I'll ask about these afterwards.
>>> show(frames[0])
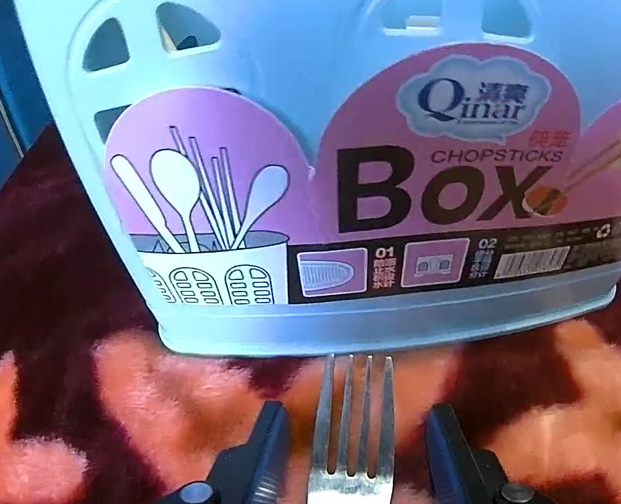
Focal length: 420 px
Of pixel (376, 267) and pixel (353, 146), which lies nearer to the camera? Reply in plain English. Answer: pixel (353, 146)
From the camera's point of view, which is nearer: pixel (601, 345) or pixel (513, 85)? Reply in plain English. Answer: That would be pixel (513, 85).
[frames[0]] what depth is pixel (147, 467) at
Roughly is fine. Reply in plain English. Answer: 11 centimetres.
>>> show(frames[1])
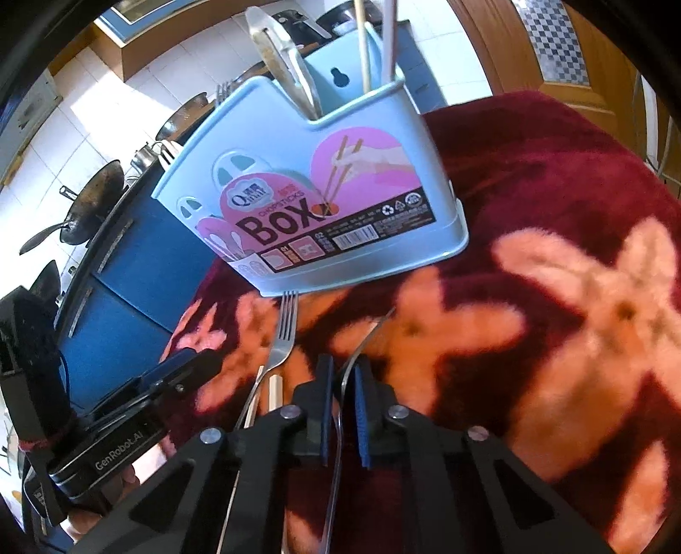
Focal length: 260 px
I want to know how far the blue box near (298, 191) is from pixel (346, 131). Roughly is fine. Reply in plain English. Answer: I'd say 4 centimetres.
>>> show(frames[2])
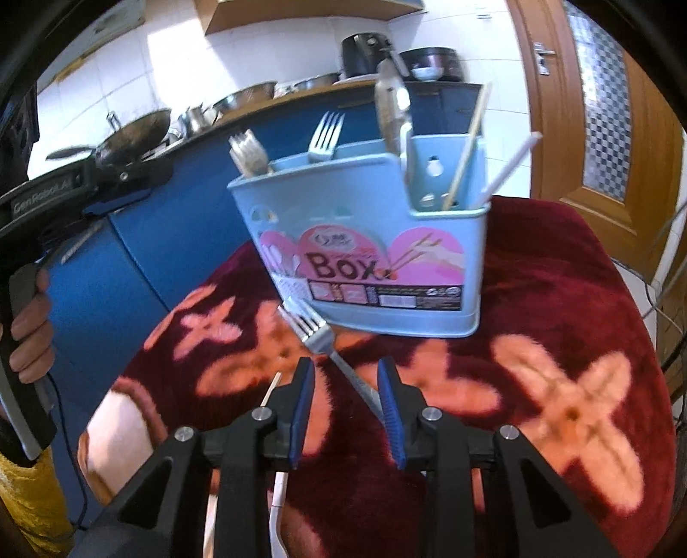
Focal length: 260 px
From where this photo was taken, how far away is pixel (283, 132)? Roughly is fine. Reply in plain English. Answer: Roughly 59 centimetres.
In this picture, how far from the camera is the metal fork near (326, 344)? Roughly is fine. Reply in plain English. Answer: 22 centimetres, roughly.
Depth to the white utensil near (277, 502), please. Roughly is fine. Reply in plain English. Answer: It's 12 centimetres away.
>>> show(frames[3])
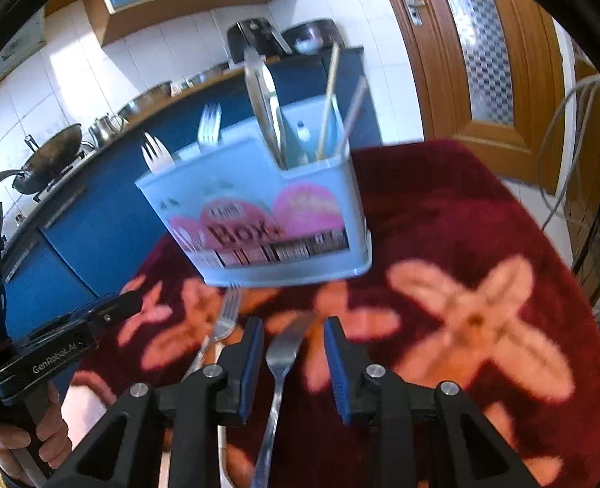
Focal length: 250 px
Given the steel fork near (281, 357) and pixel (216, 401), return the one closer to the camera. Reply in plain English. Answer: Pixel (216, 401) is closer.
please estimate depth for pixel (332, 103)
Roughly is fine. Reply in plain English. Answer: 17 centimetres.
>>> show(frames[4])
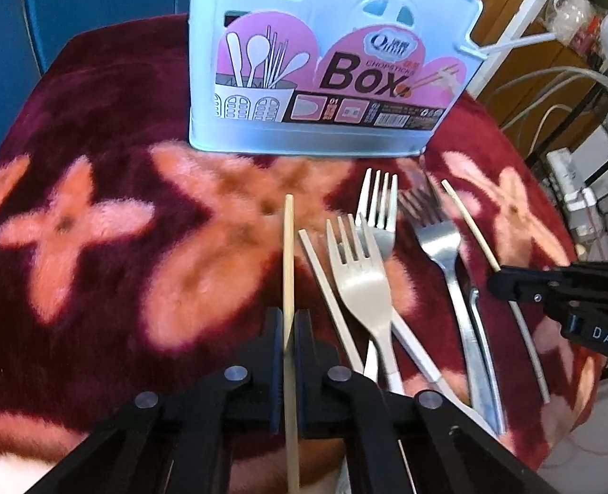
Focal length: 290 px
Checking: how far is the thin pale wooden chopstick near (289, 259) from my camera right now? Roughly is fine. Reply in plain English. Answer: 14 centimetres, roughly.
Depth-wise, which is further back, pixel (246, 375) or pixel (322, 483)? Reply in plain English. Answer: pixel (322, 483)
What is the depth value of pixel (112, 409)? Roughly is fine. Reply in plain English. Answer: It's 9 centimetres away.
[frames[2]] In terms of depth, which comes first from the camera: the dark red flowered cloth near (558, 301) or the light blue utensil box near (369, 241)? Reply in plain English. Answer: The light blue utensil box is closest.
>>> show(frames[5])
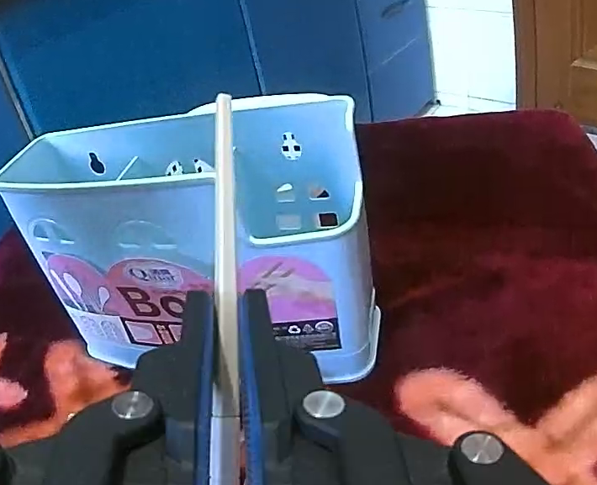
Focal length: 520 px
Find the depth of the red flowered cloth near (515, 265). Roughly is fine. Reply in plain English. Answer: Maybe 33 centimetres.
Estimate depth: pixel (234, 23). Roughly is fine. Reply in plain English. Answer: The camera is 92 centimetres from pixel (234, 23).
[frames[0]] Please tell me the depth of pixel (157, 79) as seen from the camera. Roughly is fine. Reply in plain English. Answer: 8 centimetres, roughly.
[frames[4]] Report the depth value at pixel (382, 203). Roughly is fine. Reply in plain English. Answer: About 17 centimetres from the camera.
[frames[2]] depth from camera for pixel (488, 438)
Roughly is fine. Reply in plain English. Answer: Maybe 7 centimetres.
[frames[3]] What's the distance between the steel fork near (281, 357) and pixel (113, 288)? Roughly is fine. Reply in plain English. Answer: The distance is about 65 centimetres.
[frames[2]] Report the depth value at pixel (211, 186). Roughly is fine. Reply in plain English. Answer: The camera is 55 centimetres from pixel (211, 186).
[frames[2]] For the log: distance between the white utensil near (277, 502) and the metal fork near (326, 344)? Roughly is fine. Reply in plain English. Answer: Close to 13 centimetres.
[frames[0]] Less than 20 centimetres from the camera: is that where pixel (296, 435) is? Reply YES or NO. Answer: YES.
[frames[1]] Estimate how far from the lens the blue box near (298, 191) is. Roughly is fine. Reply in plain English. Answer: Depth: 13 centimetres.
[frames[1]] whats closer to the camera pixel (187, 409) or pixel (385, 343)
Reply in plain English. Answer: Closer: pixel (385, 343)
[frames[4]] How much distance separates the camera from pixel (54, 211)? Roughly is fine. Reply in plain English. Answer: 12 centimetres or so.
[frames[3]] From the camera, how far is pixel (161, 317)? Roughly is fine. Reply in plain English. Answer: About 25 centimetres from the camera.
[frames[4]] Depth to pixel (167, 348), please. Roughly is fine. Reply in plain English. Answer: The camera is 11 centimetres from pixel (167, 348).
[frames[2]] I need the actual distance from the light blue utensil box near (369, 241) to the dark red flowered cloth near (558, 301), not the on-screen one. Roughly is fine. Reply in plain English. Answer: Best guess: 19 centimetres.
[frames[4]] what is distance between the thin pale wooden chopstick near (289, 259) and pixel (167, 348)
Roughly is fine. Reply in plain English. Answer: Around 7 centimetres.
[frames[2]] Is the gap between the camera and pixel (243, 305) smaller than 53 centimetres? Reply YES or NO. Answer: YES.
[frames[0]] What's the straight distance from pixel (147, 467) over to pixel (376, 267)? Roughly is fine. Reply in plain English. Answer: I'd say 9 centimetres.
